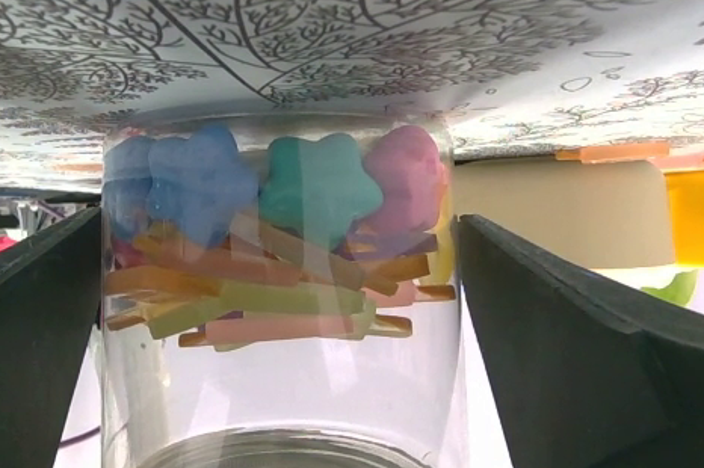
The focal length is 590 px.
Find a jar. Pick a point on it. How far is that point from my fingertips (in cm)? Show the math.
Where the fingertips would meet: pixel (280, 223), depth ≈ 14.9 cm
Jar: pixel (283, 357), depth ≈ 11.1 cm
Forward = object depth - fingertip depth = 11.1 - 14.9 = -3.8 cm
Right of the fingertips ≈ 0.1 cm
Down from the fingertips ≈ 2.1 cm
Straight-line distance = √(forward² + right² + down²) = √((-3.8)² + 0.1² + 2.1²) = 4.3 cm
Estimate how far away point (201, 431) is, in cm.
11.5
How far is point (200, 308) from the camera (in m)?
0.11
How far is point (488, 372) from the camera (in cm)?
12.5
